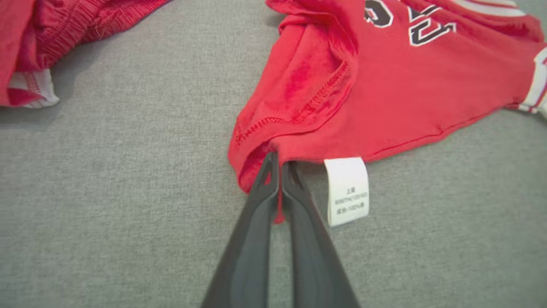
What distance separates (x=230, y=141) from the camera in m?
0.133

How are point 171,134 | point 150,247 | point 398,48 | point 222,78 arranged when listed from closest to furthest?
1. point 150,247
2. point 171,134
3. point 222,78
4. point 398,48

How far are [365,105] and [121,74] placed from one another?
19.5 cm

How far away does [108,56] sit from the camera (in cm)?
17.0

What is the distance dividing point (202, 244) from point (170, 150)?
0.064 metres

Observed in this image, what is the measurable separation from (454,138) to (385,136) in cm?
6.2

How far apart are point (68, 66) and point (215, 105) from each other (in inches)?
5.14

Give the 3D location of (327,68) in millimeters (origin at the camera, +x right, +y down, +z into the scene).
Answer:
(43, -63, 165)

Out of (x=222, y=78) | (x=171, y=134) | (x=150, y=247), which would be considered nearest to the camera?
(x=150, y=247)

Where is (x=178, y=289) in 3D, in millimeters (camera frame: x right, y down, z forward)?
(-51, 77, 110)

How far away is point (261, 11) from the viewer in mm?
215

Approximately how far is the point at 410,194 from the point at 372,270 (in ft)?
0.187

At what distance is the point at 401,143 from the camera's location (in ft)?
0.504

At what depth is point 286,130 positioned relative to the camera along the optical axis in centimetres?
12.5

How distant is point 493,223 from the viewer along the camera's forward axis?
0.457 ft

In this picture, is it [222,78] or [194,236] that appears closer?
[194,236]

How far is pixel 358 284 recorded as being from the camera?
120mm

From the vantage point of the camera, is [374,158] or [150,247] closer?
[150,247]

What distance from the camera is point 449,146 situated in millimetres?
158

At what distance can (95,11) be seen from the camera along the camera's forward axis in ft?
0.533

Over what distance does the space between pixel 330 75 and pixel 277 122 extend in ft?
0.215

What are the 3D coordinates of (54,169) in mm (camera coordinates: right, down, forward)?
(-139, 14, 127)

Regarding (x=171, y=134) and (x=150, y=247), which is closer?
(x=150, y=247)
